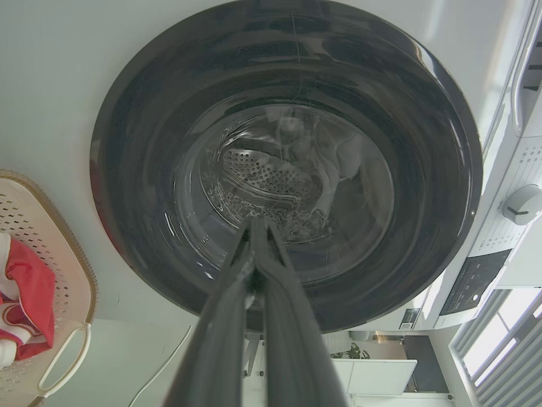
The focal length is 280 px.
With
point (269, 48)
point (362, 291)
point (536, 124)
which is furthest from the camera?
point (362, 291)

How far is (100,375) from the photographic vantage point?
666 mm

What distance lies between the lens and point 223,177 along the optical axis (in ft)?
1.307

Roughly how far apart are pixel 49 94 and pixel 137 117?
0.118 meters

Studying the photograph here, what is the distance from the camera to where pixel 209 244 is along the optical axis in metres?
0.450

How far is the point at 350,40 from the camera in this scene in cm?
25.9

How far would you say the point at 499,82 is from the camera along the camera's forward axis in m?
0.300

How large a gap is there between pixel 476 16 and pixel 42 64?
446 mm

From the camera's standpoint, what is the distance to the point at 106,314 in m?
0.514

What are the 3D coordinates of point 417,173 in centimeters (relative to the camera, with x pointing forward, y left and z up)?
(31.8, -16.3, 3.4)

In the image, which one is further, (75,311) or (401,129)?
(75,311)

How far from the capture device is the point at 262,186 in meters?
0.407

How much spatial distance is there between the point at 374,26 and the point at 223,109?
16.4cm

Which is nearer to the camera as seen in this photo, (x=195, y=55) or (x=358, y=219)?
(x=195, y=55)

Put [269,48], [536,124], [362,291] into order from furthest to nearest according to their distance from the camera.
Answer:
[362,291] → [536,124] → [269,48]

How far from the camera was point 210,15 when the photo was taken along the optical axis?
0.861ft

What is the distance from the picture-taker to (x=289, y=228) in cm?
43.5

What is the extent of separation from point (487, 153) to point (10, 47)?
568 millimetres

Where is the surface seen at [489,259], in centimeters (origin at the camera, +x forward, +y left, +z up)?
(46.1, -36.0, -9.2)

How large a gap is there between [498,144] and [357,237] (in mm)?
201

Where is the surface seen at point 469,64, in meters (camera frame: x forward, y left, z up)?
(0.285, -0.198, 0.139)

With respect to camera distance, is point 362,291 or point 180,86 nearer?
point 180,86

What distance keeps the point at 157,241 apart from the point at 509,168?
48.4cm
